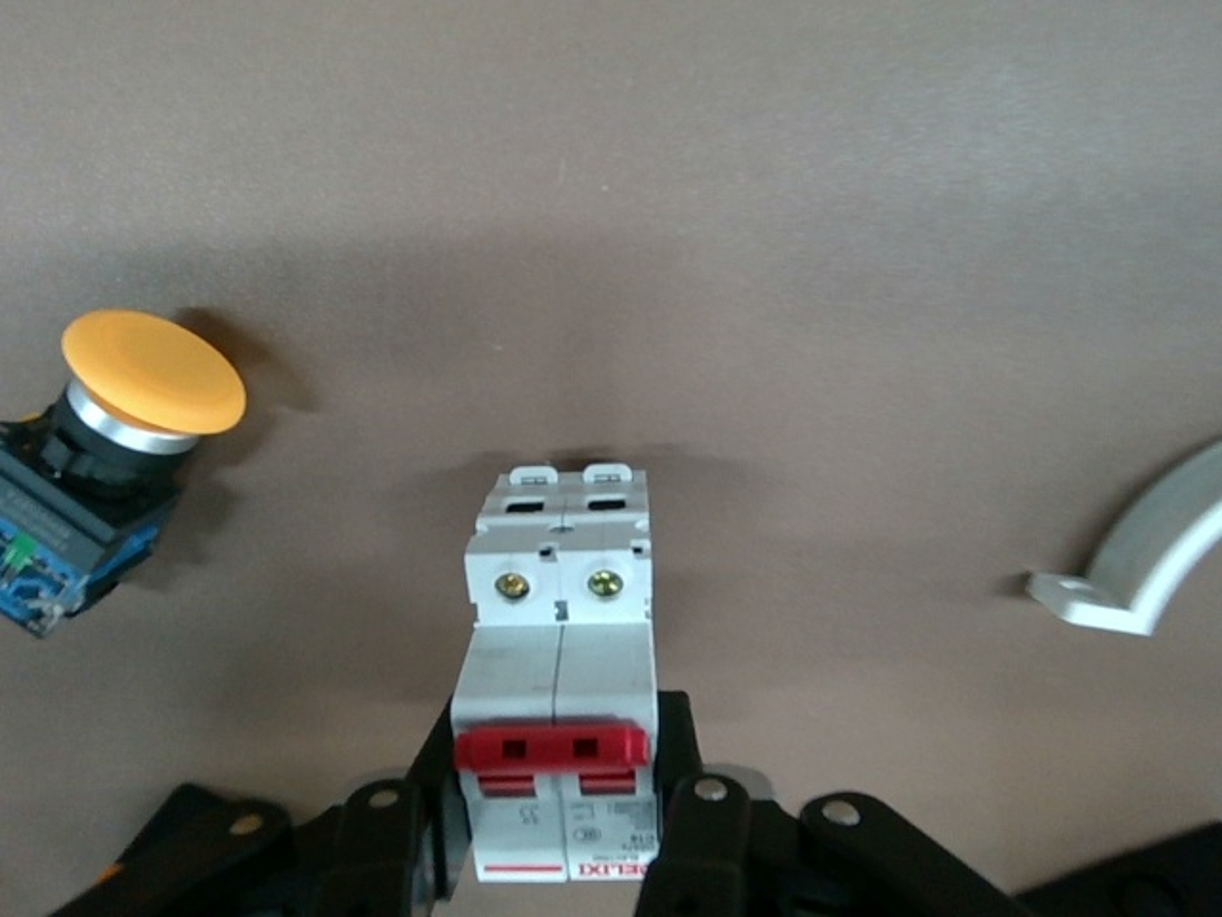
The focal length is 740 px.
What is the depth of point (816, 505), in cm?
19.8
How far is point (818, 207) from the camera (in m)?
0.17
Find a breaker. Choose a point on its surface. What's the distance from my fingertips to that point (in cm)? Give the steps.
Where the fingertips would meet: pixel (566, 730), depth ≈ 16.4 cm
Breaker: pixel (554, 711), depth ≈ 12.7 cm
Ahead = object depth − fingertip depth = 12.7 − 16.4 = -3.7 cm
Right of the fingertips ≈ 0.0 cm
Down from the fingertips ≈ -1.7 cm
Straight-line distance = √(ahead² + right² + down²) = √((-3.7)² + 0.0² + (-1.7)²) = 4.1 cm
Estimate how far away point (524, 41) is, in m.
0.17
